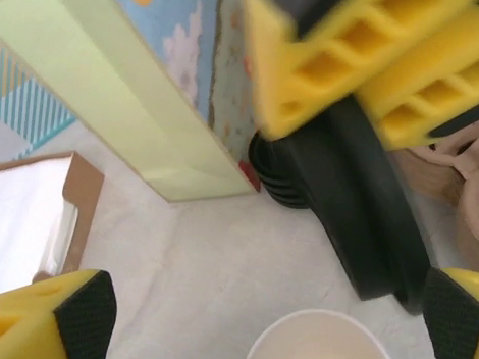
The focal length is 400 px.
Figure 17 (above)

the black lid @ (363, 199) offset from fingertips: 2.5 cm right; 1.3 cm up; 1.8 cm forward.
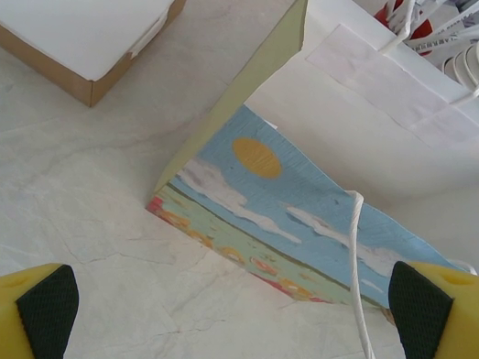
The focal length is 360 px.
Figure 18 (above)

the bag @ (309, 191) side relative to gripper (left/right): Right.
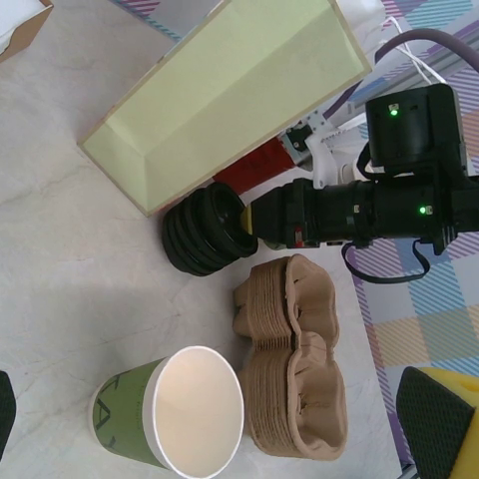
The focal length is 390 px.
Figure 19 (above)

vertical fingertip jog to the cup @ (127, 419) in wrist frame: 16.1 cm down.
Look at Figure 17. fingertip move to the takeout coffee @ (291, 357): 1.7 cm right; 17.8 cm down; 10.8 cm forward.
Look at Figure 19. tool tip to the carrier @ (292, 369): 31.8 cm.
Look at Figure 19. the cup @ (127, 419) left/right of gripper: Left.
